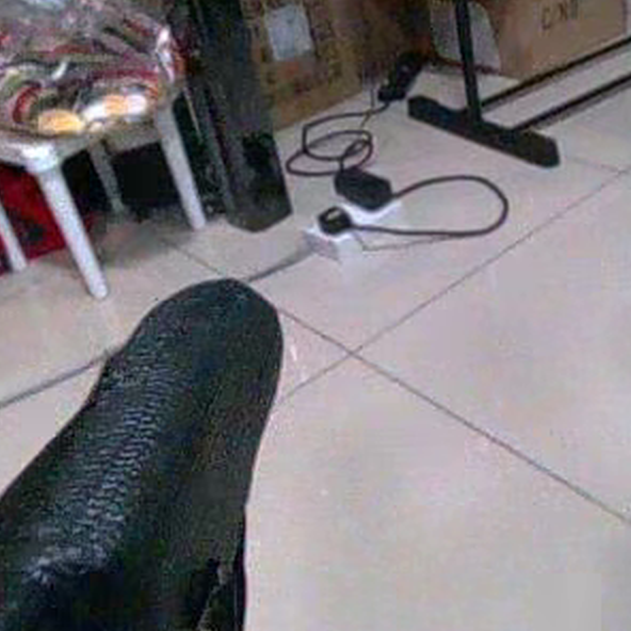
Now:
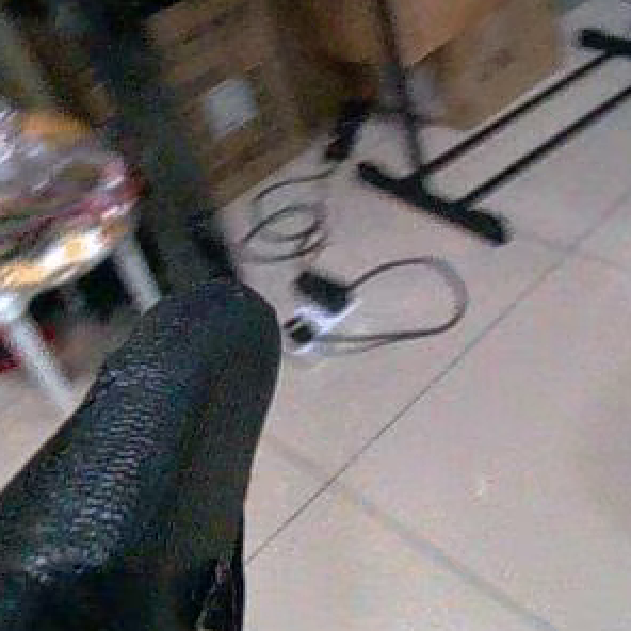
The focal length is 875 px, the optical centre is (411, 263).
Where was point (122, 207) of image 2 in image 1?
[169, 77]
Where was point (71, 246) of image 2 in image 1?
[115, 101]
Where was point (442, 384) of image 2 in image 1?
[477, 278]
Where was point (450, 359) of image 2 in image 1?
[488, 257]
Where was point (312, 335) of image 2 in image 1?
[351, 225]
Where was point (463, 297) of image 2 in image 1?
[507, 207]
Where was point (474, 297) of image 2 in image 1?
[518, 208]
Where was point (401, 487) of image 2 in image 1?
[425, 360]
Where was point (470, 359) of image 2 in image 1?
[508, 257]
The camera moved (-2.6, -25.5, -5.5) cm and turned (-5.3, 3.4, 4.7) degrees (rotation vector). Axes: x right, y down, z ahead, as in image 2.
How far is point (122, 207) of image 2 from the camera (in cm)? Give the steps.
In image 1: (169, 77)
Lens distortion: small
Without the rotation = (169, 77) rotated by (5.3, -3.4, -4.7) degrees = (87, 10)
Disparity in y = 10 - 207 = -197 px
Pixels from centre = 10 - 263 = -253 px
Depth = (focal length × move down - pixels from centre × move ahead) / disparity = (875 × (-25.5) - (-253) × (-5.5)) / (-197) = (-22312.5 - 1391.5) / (-197) = -23704 / (-197) = 120.3 cm
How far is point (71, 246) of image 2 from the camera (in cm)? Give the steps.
In image 1: (115, 101)
Lens distortion: small
Without the rotation = (115, 101) rotated by (5.3, -3.4, -4.7) degrees = (33, 39)
Disparity in y = 39 - 246 = -207 px
Pixels from centre = 39 - 263 = -224 px
Depth = (focal length × move down - pixels from centre × move ahead) / disparity = (875 × (-25.5) - (-224) × (-5.5)) / (-207) = (-22312.5 - 1232) / (-207) = -23544.5 / (-207) = 113.7 cm
